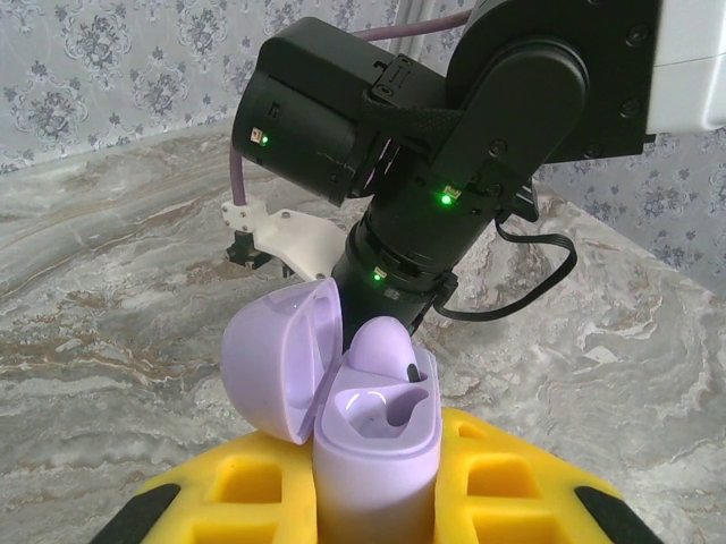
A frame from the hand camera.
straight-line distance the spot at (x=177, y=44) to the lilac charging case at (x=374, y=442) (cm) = 55.7
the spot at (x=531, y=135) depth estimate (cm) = 15.0
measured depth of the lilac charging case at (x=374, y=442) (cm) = 6.4
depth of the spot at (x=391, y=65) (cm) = 19.6
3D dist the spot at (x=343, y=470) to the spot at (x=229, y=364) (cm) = 2.3
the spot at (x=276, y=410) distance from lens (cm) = 6.4
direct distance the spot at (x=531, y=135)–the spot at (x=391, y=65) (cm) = 7.8
